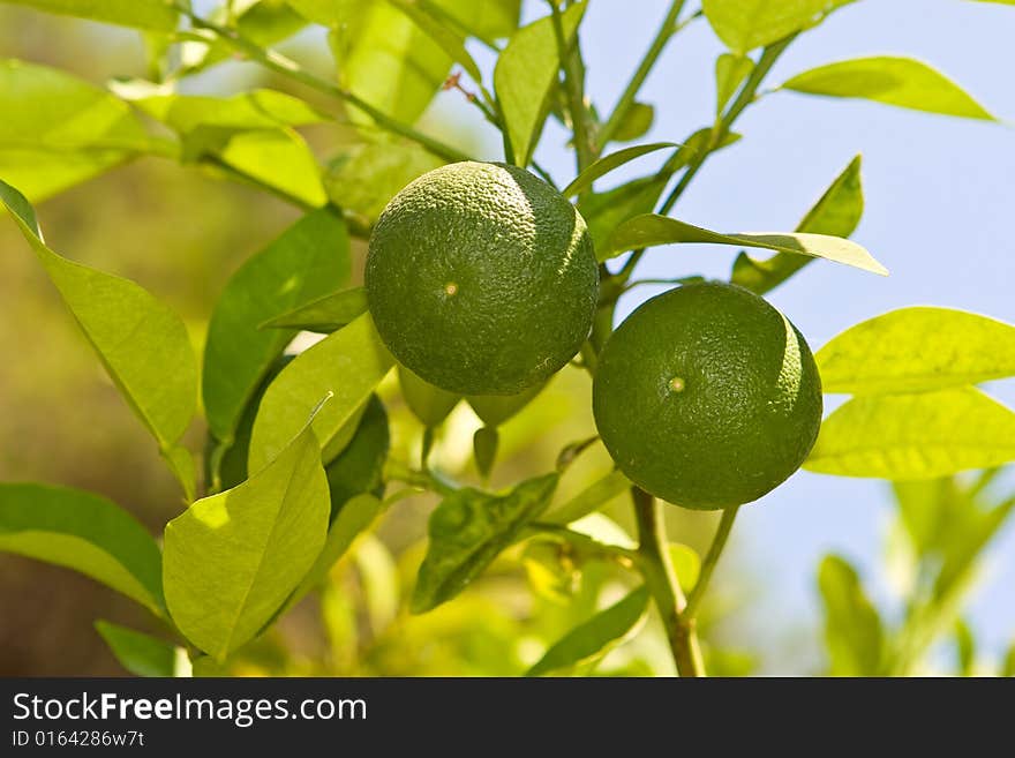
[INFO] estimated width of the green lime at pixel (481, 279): 5.8 centimeters
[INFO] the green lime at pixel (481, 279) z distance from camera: 38.0 centimeters
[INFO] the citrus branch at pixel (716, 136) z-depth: 43.3 centimeters
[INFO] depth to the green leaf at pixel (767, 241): 36.2 centimeters
